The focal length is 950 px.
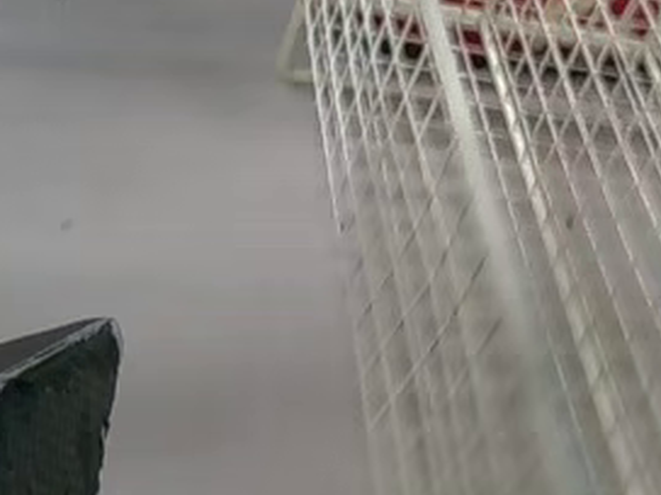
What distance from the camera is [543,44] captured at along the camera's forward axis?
1.101ft

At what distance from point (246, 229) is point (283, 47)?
0.07 m

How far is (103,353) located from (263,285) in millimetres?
163

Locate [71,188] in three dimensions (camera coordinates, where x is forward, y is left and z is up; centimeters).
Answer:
(26.8, 7.2, 1.6)

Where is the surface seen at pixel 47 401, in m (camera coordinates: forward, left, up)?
(0.084, 0.025, -0.013)

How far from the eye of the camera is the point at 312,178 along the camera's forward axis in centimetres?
29.2

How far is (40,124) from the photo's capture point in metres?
0.28

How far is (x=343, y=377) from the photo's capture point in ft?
0.81

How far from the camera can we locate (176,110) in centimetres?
29.8

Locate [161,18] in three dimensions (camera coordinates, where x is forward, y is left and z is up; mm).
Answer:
(323, 57, 77)

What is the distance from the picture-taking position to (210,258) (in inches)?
10.39

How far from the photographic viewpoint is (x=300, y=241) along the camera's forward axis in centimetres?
27.5

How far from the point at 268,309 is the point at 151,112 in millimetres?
78

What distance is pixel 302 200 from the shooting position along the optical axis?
28.6cm

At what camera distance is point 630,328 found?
0.910ft
